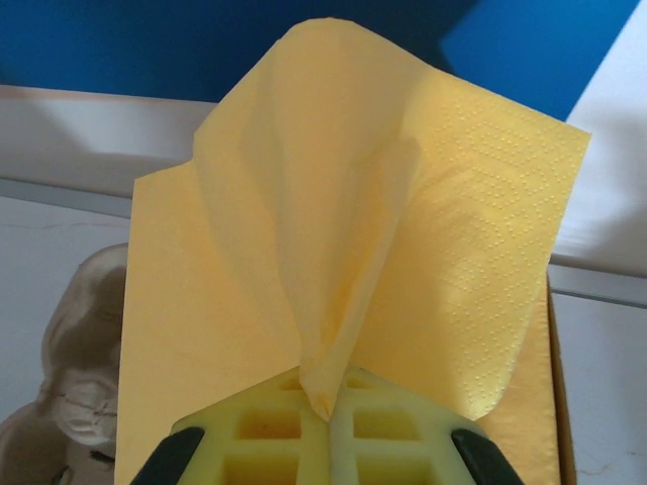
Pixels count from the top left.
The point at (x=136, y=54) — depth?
22.3 cm
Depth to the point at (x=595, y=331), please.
28.2 cm
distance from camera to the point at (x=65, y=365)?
25.6 cm
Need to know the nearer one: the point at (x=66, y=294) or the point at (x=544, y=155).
the point at (x=544, y=155)
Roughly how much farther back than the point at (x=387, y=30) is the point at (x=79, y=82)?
8.3 cm
